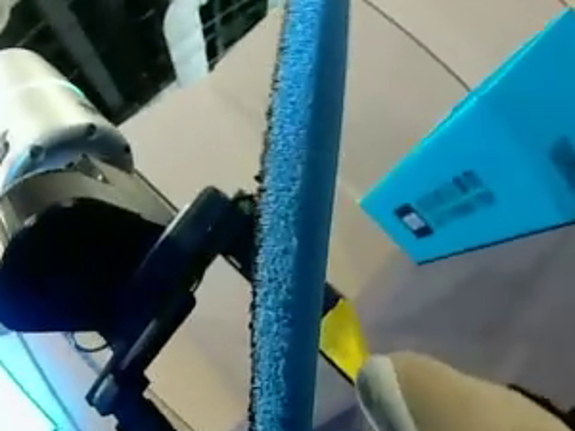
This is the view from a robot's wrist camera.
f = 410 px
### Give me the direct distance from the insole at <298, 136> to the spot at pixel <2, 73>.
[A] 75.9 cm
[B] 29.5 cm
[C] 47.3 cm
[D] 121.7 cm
[B]

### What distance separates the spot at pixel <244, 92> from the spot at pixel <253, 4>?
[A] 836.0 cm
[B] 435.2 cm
[B]

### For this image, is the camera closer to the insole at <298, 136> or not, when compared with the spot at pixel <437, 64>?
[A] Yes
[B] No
[A]

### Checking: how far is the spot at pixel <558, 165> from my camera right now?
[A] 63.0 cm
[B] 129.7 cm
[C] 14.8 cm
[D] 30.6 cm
[D]

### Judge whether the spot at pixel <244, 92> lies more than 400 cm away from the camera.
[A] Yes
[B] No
[B]

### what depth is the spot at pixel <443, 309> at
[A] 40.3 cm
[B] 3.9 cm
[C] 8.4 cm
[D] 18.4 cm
[A]

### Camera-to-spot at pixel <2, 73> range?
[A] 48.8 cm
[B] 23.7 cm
[B]

